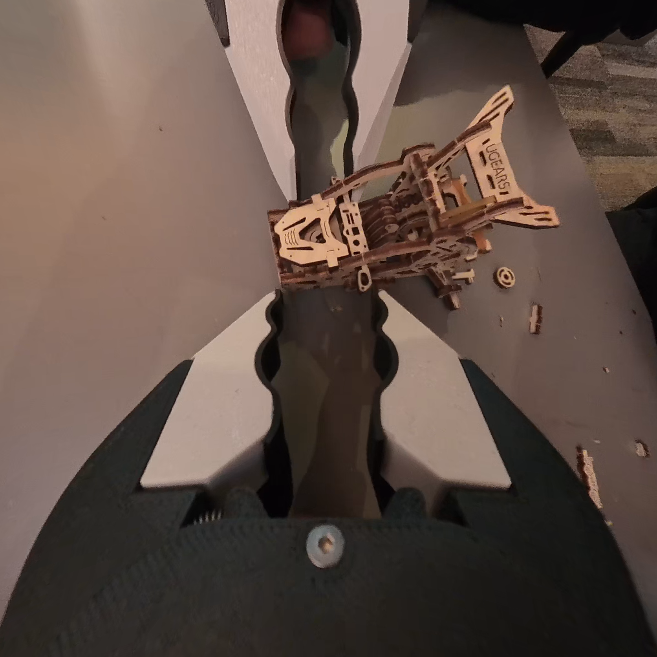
pixel 406,248 to pixel 377,41 dist (inches) = 3
distance camera to pixel 377,41 (inches) = 5
pixel 181,191 distance from pixel 294,430 (inches) = 5
pixel 294,430 camera depth (inches) = 6
pixel 181,191 distance to camera (inches) = 6
